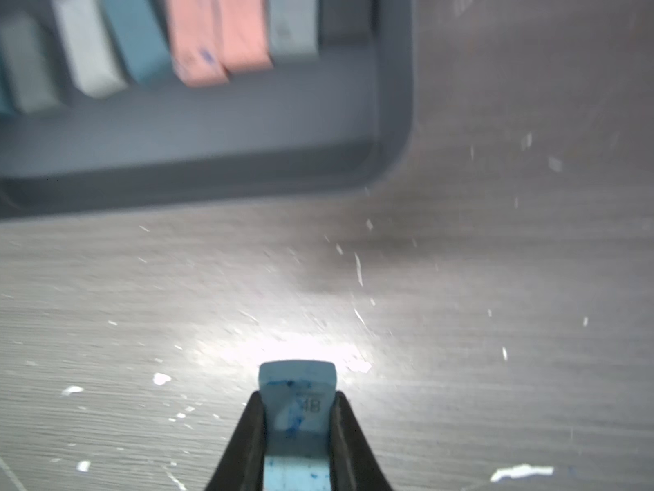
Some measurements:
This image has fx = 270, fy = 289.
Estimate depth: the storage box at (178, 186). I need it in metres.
0.162 metres

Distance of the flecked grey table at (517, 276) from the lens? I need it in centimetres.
15.9 centimetres

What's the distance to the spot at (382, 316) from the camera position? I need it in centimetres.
16.7 centimetres

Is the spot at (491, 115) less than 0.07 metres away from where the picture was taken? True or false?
false

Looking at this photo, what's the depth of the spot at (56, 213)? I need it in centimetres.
17.1 centimetres

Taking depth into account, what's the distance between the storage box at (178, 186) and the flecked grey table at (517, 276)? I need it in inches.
7.9 inches

